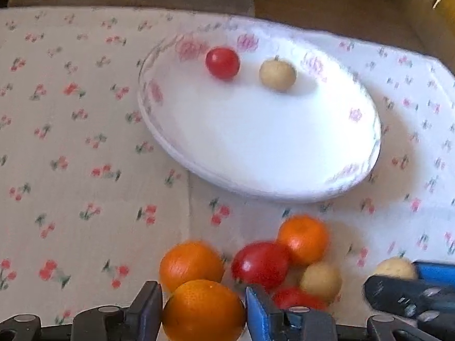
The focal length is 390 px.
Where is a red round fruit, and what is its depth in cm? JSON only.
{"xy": [263, 263], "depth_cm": 21.3}
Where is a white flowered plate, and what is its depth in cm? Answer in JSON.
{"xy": [306, 144], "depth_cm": 29.3}
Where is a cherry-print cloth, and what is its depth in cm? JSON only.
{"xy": [16, 183], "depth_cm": 23.6}
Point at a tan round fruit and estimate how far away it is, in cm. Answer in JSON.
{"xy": [320, 279], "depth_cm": 21.8}
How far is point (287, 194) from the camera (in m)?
0.23
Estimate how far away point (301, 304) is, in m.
0.20
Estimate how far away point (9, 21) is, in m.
0.33
